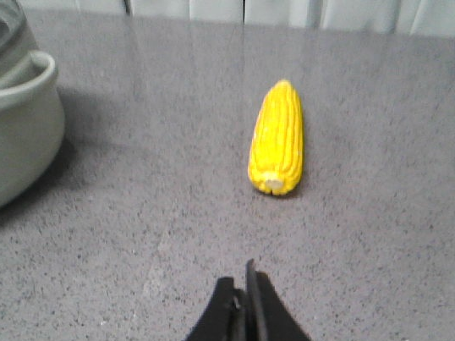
Looking at the gripper, is the pot located at (15, 112) off to its left or its right?
left
if the hand moves 40 centimeters straight ahead, does it still fall short of the pot located at (15, 112)
no
In the direction the gripper is pointing, how far off is the corn located at (275, 167), in cm?
~26.7 centimeters
